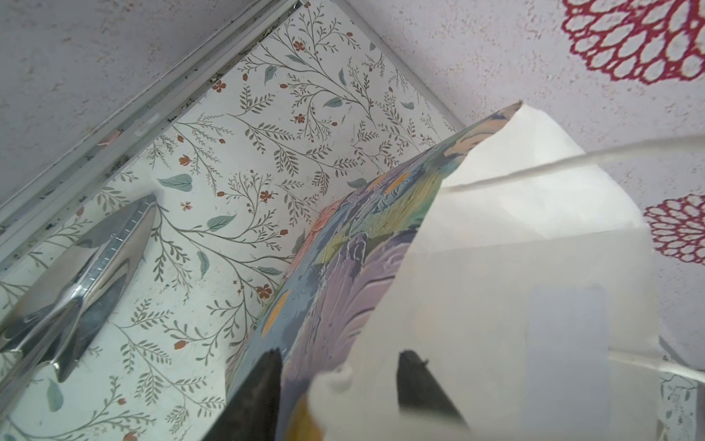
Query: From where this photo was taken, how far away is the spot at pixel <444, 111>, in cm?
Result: About 48.7cm.
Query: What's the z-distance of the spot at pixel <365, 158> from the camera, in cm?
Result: About 40.4cm.
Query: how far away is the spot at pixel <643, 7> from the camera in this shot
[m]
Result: About 0.303m.
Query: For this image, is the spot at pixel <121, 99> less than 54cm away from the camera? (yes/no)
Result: Yes.
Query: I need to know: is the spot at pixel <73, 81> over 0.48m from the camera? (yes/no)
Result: No.
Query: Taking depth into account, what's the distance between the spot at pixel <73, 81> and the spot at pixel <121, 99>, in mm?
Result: About 55mm.
